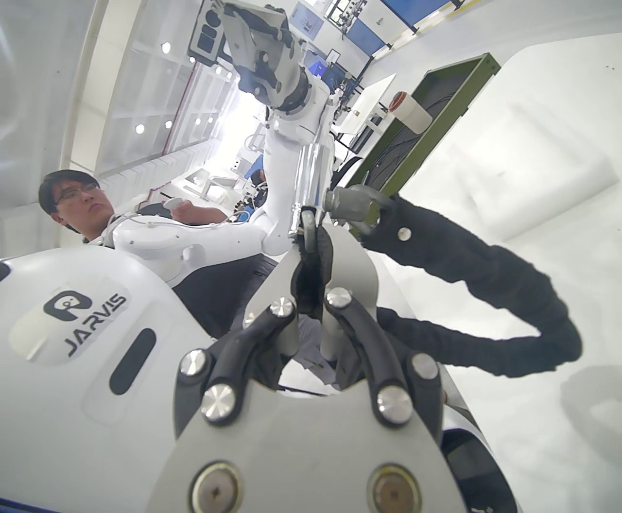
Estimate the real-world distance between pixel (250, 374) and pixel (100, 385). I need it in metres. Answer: 0.22 metres
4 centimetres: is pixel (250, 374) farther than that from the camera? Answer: Yes
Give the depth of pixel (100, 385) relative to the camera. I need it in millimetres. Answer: 184 millimetres
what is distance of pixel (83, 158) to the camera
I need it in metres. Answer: 3.89 metres
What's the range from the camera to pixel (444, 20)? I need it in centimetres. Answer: 288 centimetres
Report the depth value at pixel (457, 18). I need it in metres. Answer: 2.61 metres
